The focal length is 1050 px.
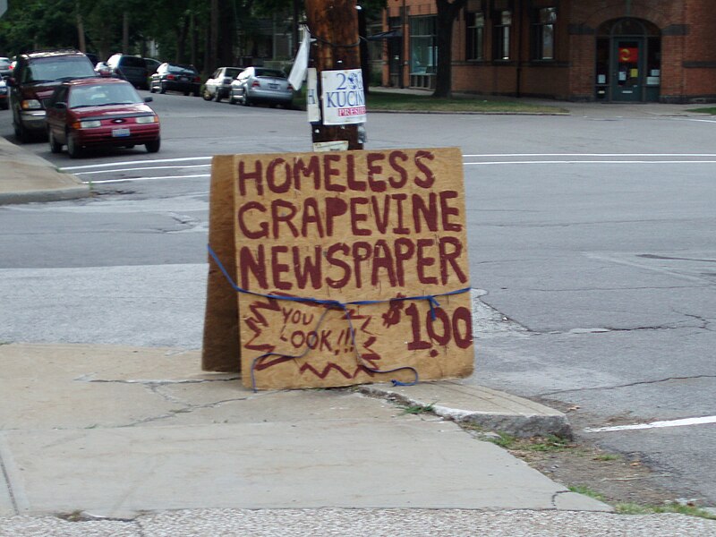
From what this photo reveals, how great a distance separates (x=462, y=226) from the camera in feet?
21.8

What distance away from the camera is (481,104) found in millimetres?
37812

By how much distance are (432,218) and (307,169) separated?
845mm

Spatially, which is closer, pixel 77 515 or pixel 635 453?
pixel 77 515

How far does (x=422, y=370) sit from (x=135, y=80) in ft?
176

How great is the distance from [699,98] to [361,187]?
1490 inches

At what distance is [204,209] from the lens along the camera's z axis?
15.5m

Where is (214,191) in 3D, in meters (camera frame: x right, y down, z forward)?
(-0.89, -0.47, 6.51)

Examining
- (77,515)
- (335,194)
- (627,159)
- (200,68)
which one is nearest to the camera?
(77,515)

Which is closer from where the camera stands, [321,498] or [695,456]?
[321,498]

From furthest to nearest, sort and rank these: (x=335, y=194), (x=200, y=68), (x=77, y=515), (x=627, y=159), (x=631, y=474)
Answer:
(x=200, y=68), (x=627, y=159), (x=335, y=194), (x=631, y=474), (x=77, y=515)

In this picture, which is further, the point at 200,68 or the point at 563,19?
the point at 200,68

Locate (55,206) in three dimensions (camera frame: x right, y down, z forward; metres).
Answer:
(-4.77, -0.98, 16.58)

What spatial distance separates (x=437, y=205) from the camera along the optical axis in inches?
259

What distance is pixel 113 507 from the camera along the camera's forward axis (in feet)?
14.8

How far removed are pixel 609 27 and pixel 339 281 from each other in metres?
38.3

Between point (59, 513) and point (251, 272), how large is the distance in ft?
7.38

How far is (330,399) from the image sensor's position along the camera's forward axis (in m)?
6.29

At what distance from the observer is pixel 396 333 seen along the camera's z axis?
21.4 feet

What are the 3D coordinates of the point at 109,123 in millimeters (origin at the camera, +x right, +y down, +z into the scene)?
(-5363, -3140, 22750)

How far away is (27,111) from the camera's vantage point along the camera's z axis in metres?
27.0

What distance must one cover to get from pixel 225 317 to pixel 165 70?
1909 inches

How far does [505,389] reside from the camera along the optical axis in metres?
6.81
